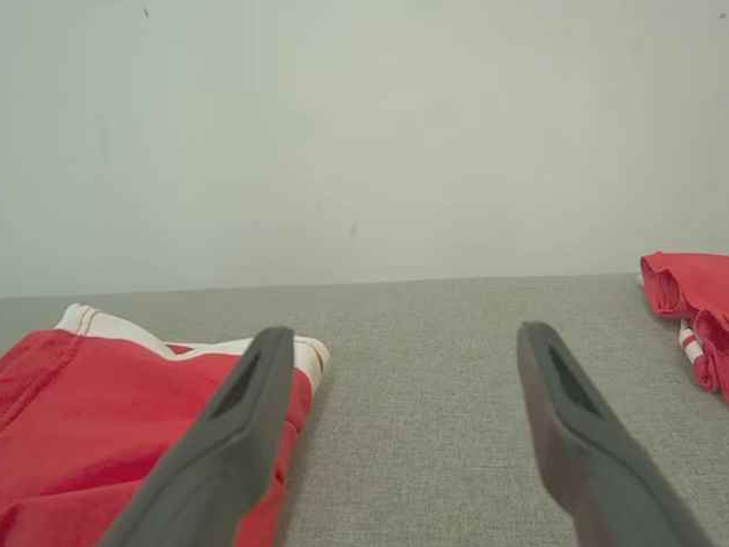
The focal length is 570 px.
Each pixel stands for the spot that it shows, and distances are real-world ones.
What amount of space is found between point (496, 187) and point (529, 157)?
0.047 m

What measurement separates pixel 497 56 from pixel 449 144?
99 mm

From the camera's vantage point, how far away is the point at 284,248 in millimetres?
692

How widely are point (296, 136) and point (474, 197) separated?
0.206m

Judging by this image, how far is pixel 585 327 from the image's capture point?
0.374 m

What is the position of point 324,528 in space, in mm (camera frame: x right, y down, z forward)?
(-17, 110, 239)

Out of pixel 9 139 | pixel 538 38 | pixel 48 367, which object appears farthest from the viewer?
pixel 9 139

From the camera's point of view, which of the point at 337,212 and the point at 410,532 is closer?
the point at 410,532

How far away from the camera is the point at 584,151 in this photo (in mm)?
595

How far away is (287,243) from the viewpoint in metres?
0.689

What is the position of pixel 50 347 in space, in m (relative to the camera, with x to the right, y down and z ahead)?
(-0.157, 0.038, 0.298)

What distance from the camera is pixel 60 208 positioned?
726mm

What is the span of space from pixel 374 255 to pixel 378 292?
0.678 ft

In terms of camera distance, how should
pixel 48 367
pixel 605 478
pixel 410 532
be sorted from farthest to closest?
1. pixel 48 367
2. pixel 410 532
3. pixel 605 478

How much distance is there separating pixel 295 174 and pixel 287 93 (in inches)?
3.34

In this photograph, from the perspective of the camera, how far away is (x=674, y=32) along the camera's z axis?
54.4 centimetres

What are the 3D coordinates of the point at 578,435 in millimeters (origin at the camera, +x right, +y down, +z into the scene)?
(32, 24, 80)

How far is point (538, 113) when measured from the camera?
23.30 inches

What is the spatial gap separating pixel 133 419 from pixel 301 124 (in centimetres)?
45.0

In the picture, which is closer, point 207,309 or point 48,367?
point 48,367

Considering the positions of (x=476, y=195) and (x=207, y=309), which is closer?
(x=207, y=309)

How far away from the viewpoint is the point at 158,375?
0.276 m

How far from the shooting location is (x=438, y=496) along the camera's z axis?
24.7 cm
